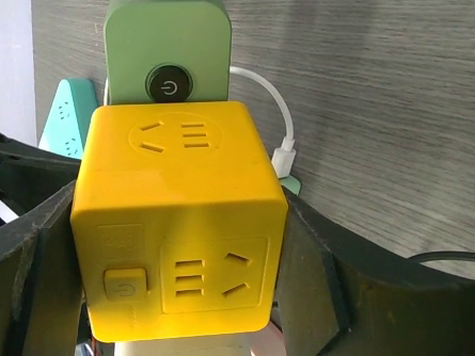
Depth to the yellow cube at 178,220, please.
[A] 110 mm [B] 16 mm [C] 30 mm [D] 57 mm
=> A
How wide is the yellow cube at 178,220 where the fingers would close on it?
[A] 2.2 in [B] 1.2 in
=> A
